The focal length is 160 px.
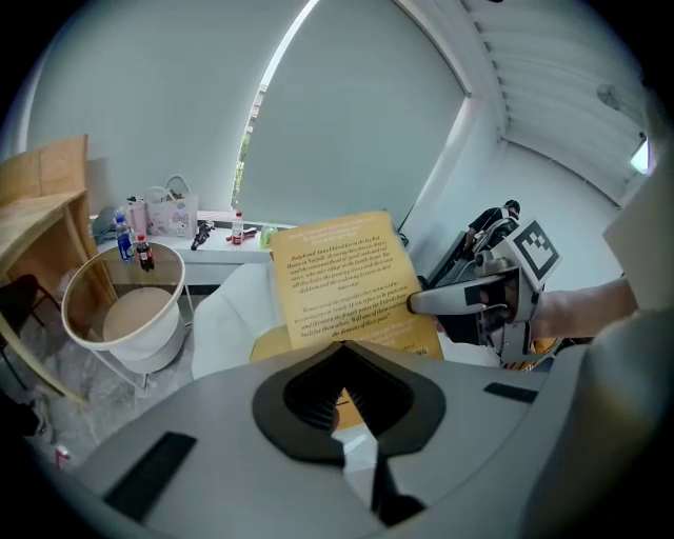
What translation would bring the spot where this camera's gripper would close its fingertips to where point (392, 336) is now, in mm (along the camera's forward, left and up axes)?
(53, -50, -21)

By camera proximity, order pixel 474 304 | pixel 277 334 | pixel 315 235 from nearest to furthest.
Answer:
1. pixel 474 304
2. pixel 315 235
3. pixel 277 334

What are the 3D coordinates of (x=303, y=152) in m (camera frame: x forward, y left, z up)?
(0.870, 0.227, 0.749)

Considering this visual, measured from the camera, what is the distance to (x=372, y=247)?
0.187m

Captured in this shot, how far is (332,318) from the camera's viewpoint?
0.540 feet

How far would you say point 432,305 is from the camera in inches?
5.96

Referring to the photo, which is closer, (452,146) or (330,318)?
(330,318)

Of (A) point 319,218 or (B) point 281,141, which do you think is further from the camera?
(A) point 319,218

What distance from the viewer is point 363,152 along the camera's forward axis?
3.445 ft

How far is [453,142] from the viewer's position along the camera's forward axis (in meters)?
1.270

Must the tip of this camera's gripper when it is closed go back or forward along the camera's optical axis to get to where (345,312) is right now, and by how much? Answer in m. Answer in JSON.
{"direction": "forward", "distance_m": 0.056}

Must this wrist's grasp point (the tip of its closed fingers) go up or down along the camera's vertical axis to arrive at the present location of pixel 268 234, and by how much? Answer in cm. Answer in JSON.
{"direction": "up", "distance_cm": 27.0}

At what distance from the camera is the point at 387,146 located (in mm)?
1098

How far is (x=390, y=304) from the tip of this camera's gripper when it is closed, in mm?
78

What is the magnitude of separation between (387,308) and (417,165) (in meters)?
1.797

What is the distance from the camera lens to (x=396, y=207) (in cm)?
163.9

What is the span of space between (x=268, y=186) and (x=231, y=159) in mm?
301

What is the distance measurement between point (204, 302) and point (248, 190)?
71.8cm

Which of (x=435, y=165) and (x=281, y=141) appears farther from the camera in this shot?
(x=435, y=165)

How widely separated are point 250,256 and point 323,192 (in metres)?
0.700

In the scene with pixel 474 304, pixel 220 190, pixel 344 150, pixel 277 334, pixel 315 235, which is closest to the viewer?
pixel 474 304

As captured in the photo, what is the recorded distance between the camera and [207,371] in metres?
0.405

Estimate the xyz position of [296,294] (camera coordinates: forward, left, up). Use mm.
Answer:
(168, 47, -27)

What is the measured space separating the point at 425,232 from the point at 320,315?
6.858 ft

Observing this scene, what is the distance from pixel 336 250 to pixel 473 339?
0.223 m

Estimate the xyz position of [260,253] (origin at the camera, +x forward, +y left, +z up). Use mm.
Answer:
(943, 498, 101)

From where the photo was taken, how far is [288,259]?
17.8 centimetres
